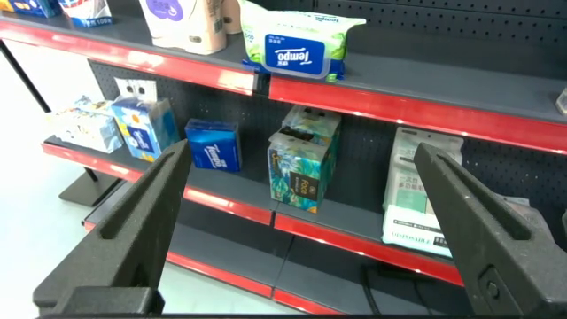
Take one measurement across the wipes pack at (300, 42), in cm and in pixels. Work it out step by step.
True span: about 15.6 cm
Opposite edges: (244, 34), (344, 50)
Span in the image = sqrt((344 - 244)^2 + (50 - 34)^2) = 101 px
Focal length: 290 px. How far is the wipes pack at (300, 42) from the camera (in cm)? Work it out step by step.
Depth = focal length * true span / span in the image = 290 * 15.6 / 101 = 44.8 cm
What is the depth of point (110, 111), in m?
0.949
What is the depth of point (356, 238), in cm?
68.9
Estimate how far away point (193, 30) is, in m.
0.512
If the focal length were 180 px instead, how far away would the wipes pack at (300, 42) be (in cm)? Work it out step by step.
Depth = focal length * true span / span in the image = 180 * 15.6 / 101 = 27.8 cm
